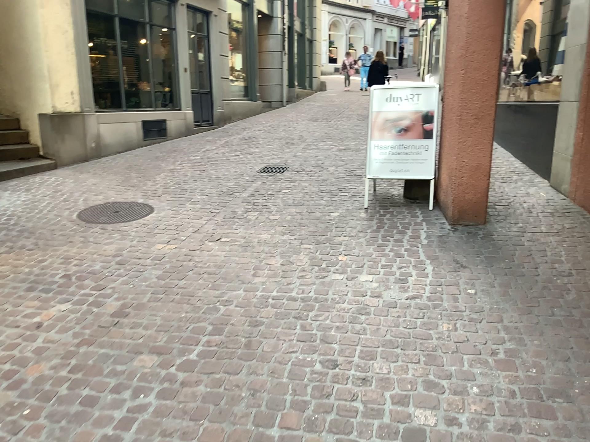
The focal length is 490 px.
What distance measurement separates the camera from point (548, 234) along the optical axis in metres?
3.85

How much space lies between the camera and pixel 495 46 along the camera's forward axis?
12.4 feet

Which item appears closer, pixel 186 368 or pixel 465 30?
pixel 186 368

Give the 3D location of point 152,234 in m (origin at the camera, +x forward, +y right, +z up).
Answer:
(4.36, -1.23, -0.12)

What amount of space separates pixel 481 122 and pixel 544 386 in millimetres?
2327

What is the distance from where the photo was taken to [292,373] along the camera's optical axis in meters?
2.32

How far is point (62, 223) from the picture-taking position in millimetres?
4723

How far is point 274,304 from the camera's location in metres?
3.01

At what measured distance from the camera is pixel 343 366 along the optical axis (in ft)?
7.72

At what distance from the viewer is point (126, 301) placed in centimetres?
313

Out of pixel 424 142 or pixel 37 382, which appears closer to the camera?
pixel 37 382

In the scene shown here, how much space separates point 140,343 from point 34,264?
1.62m

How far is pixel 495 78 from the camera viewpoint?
3.85 meters

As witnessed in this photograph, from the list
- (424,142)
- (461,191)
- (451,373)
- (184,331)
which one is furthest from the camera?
(424,142)

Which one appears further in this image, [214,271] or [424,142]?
[424,142]

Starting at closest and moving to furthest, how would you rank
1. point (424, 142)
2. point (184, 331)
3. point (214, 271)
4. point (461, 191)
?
point (184, 331)
point (214, 271)
point (461, 191)
point (424, 142)

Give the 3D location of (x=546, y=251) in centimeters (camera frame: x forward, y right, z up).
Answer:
(355, 185, -21)

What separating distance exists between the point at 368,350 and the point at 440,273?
105 cm

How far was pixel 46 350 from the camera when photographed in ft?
8.61

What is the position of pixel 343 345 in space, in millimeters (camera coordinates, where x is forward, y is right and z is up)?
(2527, 275, -639)

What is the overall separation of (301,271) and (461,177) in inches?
62.4

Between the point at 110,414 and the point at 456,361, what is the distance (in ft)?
5.23

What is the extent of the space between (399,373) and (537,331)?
84 cm
